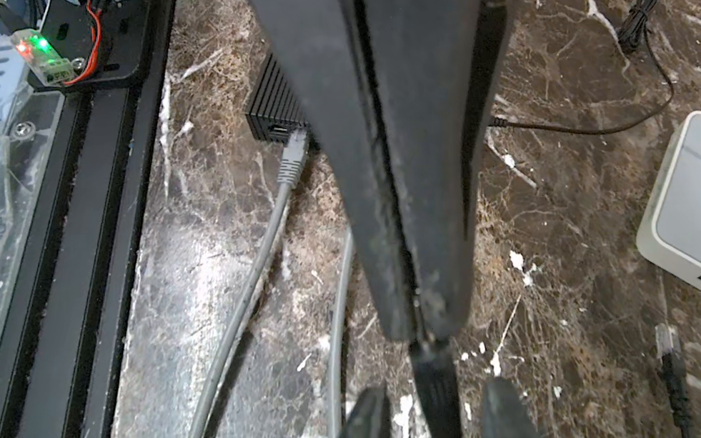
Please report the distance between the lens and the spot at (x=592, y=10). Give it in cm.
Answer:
~34.7 cm
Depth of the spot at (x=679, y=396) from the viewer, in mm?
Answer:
~243 mm
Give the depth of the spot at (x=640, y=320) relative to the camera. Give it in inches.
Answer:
~10.3 in
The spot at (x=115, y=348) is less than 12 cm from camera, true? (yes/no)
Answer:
no
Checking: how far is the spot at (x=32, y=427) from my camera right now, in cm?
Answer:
~28.1 cm
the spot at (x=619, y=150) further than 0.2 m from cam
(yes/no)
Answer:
yes
